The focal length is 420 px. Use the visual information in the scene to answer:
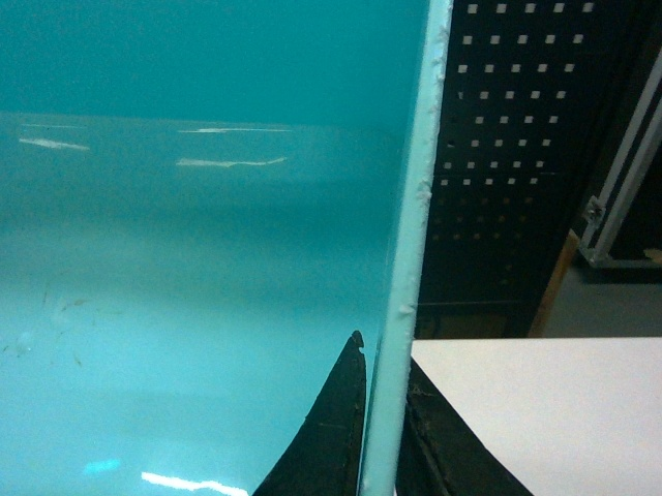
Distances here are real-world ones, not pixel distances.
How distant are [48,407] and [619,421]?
490mm

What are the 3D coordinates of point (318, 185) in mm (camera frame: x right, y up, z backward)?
(-9, 31, -179)

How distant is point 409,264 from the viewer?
0.229 ft

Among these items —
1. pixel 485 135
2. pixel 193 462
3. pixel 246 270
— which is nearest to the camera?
pixel 193 462

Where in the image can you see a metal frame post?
[620,196]

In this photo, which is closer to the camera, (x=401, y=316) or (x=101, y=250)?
(x=401, y=316)

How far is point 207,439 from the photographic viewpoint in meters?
0.151

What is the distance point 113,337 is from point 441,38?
163 millimetres

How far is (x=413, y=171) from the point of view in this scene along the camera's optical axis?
66mm

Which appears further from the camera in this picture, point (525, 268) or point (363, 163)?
point (525, 268)

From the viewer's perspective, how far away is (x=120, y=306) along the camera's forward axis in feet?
0.562

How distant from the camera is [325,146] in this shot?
182 millimetres

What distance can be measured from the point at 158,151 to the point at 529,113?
586 mm

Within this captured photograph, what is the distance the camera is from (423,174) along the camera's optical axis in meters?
0.065

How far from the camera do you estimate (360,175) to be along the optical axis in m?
0.178

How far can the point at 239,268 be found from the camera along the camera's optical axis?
173 mm

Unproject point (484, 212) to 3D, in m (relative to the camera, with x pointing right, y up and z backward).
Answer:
(0.253, 0.077, -0.715)

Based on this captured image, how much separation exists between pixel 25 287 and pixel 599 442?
481 mm
